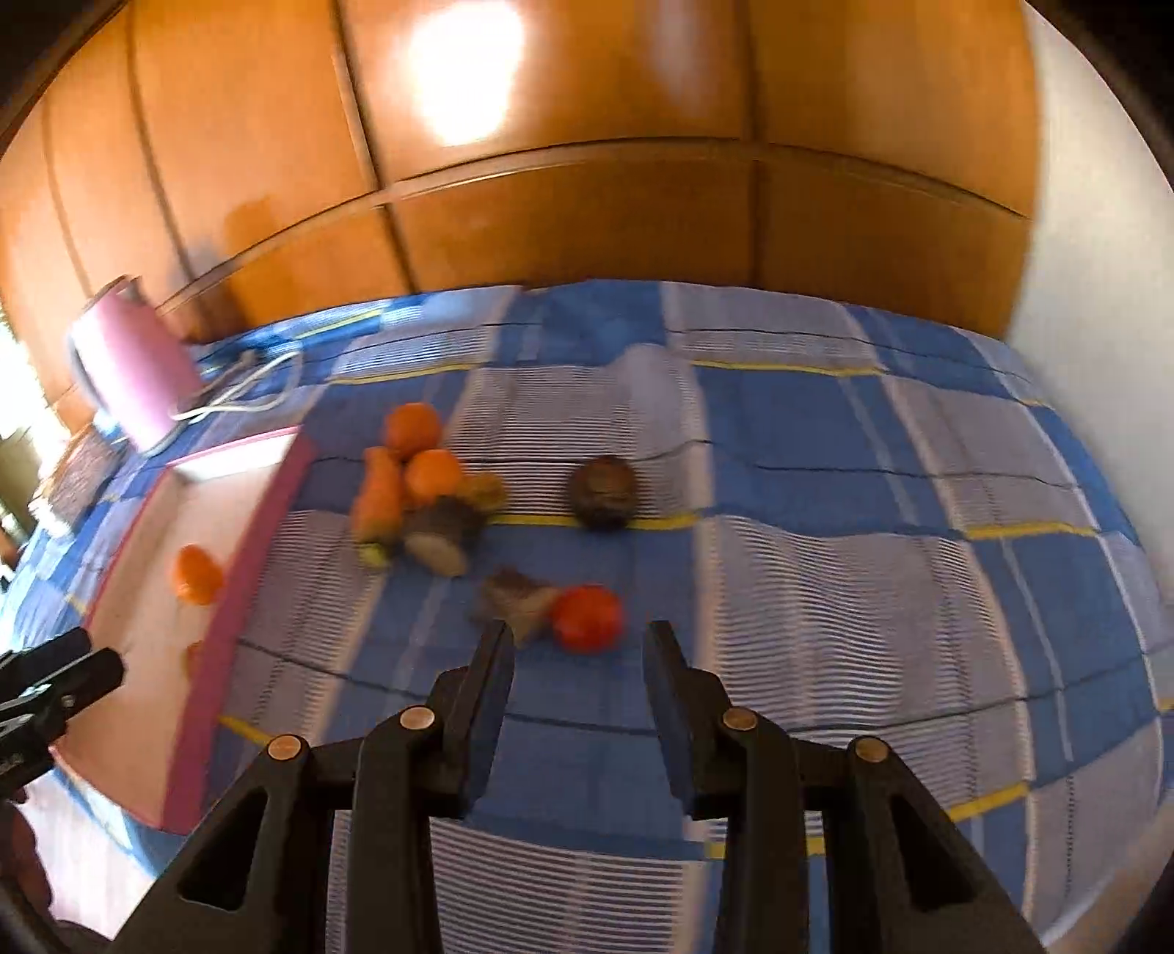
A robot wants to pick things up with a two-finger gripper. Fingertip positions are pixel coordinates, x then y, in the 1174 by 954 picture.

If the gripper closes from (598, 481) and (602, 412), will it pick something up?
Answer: No

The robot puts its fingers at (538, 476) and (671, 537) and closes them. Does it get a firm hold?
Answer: Yes

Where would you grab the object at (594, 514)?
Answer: [[548, 506], [660, 492]]

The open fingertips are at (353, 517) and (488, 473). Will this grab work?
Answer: Yes

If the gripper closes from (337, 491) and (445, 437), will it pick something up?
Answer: No

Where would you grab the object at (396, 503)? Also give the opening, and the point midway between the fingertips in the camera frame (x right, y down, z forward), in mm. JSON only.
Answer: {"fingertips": [[350, 545], [472, 468]], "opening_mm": 88, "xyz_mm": [-98, -3, 254]}

